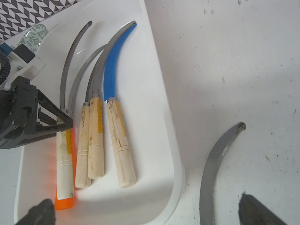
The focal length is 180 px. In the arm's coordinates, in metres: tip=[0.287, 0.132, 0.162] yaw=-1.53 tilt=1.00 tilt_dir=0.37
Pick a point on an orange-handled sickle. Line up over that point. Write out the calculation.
Orange-handled sickle: pixel (63, 204)
Where the gripper would land: (175, 202)
Gap right in the picture ≈ -0.191 m
Gap up in the picture ≈ -0.008 m
Picture right, in the arm's axes = (cos(yaw), sin(yaw)) = (cos(-1.53), sin(-1.53)) = (0.041, -0.999)
Picture up, in the arm's axes = (-sin(yaw), cos(yaw)) = (0.999, 0.041)
Move = gap right × picture right + gap up × picture up = -0.191 × (0.041, -0.999) + (-0.008) × (0.999, 0.041) = (-0.016, 0.190) m
Target = tip + move = (0.287, 0.132) + (-0.016, 0.190) = (0.271, 0.322) m
Length of the move = √((-0.016)² + 0.190²) = 0.191 m
Lined up to begin with (within 0.02 m)? 0.191 ≥ 0.02, so no
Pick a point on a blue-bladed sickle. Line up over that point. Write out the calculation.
Blue-bladed sickle: pixel (112, 64)
Where the gripper would land: (175, 202)
Gap right in the picture ≈ -0.114 m
Gap up in the picture ≈ 0.213 m
Picture right, in the arm's axes = (cos(yaw), sin(yaw)) = (cos(-1.53), sin(-1.53)) = (0.041, -0.999)
Picture up, in the arm's axes = (-sin(yaw), cos(yaw)) = (0.999, 0.041)
Move = gap right × picture right + gap up × picture up = -0.114 × (0.041, -0.999) + 0.213 × (0.999, 0.041) = (0.208, 0.123) m
Target = tip + move = (0.287, 0.132) + (0.208, 0.123) = (0.495, 0.255) m
Length of the move = √(0.208² + 0.123²) = 0.242 m
Lined up to begin with (within 0.02 m)? 0.242 ≥ 0.02, so no
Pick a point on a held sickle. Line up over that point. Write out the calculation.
Held sickle: pixel (65, 166)
Where the gripper would land: (175, 202)
Gap right in the picture ≈ -0.192 m
Gap up in the picture ≈ 0.044 m
Picture right, in the arm's axes = (cos(yaw), sin(yaw)) = (cos(-1.53), sin(-1.53)) = (0.041, -0.999)
Picture up, in the arm's axes = (-sin(yaw), cos(yaw)) = (0.999, 0.041)
Move = gap right × picture right + gap up × picture up = -0.192 × (0.041, -0.999) + 0.044 × (0.999, 0.041) = (0.036, 0.194) m
Target = tip + move = (0.287, 0.132) + (0.036, 0.194) = (0.323, 0.326) m
Length of the move = √(0.036² + 0.194²) = 0.197 m
Lined up to begin with (within 0.02 m)? 0.197 ≥ 0.02, so no
